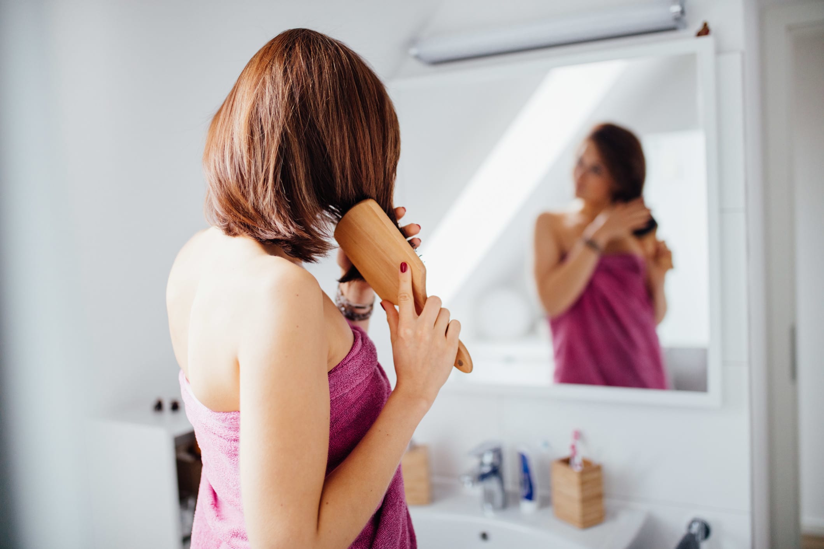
Give me the longest visible dimension of the wooden hairbrush at 386,259.
=> about 0.22 metres
For my lab report, what is the width of the wooden hairbrush at 386,259?
=> about 0.06 metres
For the wooden hairbrush at 386,259 and the mirror, which is farther from the camera?
=> the mirror
How wide does the wooden box at 577,493 measure?
=> about 0.09 metres
If I'm looking through this camera, how far away is the wooden box at 577,493?
=> about 1.30 metres
Estimate the distance that separates the white mirror frame at 714,206 and the wooden box at 577,493.
=> about 0.53 metres
How much distance separates the camera from the white mirror frame at 714,206?
=> about 1.25 metres
